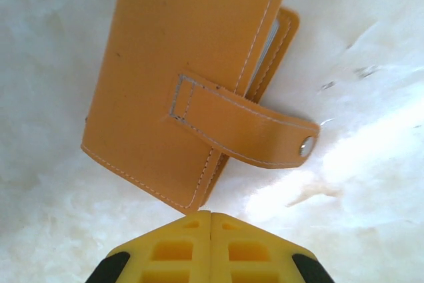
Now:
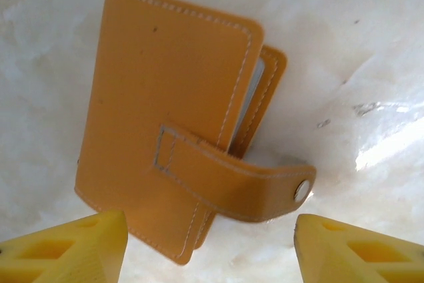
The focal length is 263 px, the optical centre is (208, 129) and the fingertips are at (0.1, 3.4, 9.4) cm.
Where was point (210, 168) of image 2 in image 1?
[228, 113]
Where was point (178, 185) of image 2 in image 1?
[193, 133]
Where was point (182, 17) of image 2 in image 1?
out of view
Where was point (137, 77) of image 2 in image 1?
[160, 29]
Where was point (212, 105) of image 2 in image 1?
[232, 54]
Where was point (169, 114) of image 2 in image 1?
[188, 64]
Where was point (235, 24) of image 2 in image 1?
out of view
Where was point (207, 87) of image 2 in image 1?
[229, 37]
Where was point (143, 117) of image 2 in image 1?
[162, 68]
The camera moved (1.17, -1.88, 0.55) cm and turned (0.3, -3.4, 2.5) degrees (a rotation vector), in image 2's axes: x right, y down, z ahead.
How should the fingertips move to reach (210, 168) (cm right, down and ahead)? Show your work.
Same point in image 1: (228, 113)
Lens distortion: small
Corrected for the turn = (228, 113) rotated by (-0.3, 3.4, -2.5) degrees = (243, 113)
Shift in y = 113 - 168 = -55 px
Pixels from centre = 113 - 129 = -16 px
Depth = (focal length * move down - pixels from centre * move ahead) / shift = (263 * (-1.88) - (-16) * 0.55) / (-55) = (-494.44 - (-8.8)) / (-55) = -485.64 / (-55) = 8.8 cm
Right of the camera = (x - centre x) * depth / focal length = (210 - 208) * 8.8 / 263 = 0.1 cm
Down from the camera = (y - centre y) * depth / focal length = (168 - 129) * 8.8 / 263 = 1.3 cm
Offset = (right, down, depth) - fingertips = (0.1, 1.3, 8.8) - (0.1, 3.4, 9.4) = (0.0, -2.1, -0.6) cm
Between the fingers? no
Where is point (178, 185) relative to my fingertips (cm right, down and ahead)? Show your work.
Same point in image 1: (193, 133)
Lens distortion: small
Corrected for the turn = (193, 133) rotated by (-0.3, 3.4, -2.5) degrees = (209, 135)
Shift in y = 135 - 185 = -50 px
Pixels from centre = 135 - 129 = 6 px
Depth = (focal length * move down - pixels from centre * move ahead) / shift = (263 * (-1.88) - 6 * 0.55) / (-50) = (-494.44 - 3.3) / (-50) = -497.74 / (-50) = 10.0 cm
Right of the camera = (x - centre x) * depth / focal length = (178 - 208) * 10.0 / 263 = -1.1 cm
Down from the camera = (y - centre y) * depth / focal length = (185 - 129) * 10.0 / 263 = 2.1 cm
Offset = (right, down, depth) - fingertips = (-1.1, 2.1, 10.0) - (0.1, 3.4, 9.4) = (-1.2, -1.3, 0.6) cm
Between the fingers? maybe
